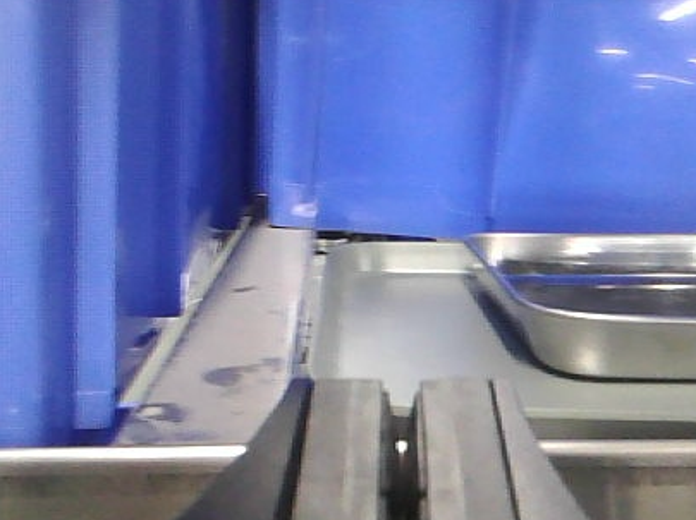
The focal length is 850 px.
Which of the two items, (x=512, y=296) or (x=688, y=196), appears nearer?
(x=512, y=296)

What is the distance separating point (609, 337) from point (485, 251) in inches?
5.85

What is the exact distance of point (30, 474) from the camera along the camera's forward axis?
0.595 feet

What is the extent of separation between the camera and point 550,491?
0.087 metres

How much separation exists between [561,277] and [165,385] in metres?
0.262

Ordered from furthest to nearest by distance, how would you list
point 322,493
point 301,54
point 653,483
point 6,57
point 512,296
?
point 301,54, point 512,296, point 653,483, point 6,57, point 322,493

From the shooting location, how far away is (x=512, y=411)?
10.0 centimetres

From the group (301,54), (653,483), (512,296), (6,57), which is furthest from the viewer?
(301,54)

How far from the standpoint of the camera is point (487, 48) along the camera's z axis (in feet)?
1.402

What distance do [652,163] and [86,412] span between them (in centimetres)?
34.0

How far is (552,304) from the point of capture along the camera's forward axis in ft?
1.350

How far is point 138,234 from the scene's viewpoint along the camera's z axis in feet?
0.885

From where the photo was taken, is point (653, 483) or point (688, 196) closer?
point (653, 483)

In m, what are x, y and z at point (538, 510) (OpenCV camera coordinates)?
(0.018, 0.024, 0.083)

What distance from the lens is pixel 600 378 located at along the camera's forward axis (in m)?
0.309

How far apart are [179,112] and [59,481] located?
0.511 ft

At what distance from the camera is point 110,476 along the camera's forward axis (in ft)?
0.598

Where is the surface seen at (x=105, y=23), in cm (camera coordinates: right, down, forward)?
(-5.7, -5.6, 20.1)

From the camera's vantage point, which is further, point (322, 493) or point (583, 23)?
point (583, 23)

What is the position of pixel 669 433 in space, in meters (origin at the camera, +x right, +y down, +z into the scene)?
(0.108, 0.058, 0.287)

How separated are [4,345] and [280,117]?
0.255 metres

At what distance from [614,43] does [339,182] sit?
16.2cm

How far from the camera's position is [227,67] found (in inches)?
16.98
